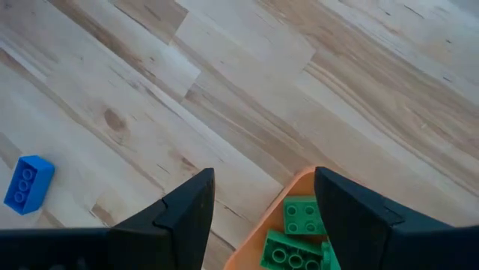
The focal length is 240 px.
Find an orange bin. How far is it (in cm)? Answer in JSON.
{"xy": [245, 259], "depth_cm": 26.2}
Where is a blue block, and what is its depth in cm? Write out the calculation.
Pixel: (32, 176)
Edges: (19, 213), (39, 157)
Apparent span = √((39 - 19)² + (213 - 157)²) = 59 px
Actual span ≈ 7.1 cm
Distance = focal length · actual span / apparent span = 240 · 7.1 / 59 = 28.9 cm
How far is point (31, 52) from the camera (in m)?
0.306
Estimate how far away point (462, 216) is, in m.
0.220
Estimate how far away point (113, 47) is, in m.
0.282
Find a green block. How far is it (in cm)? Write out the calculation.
Pixel: (303, 221)
Edges: (304, 196), (304, 234)
Apparent span = 234 - 196 = 38 px
Actual span ≈ 3.5 cm
Distance = focal length · actual span / apparent span = 240 · 3.5 / 38 = 22.1 cm
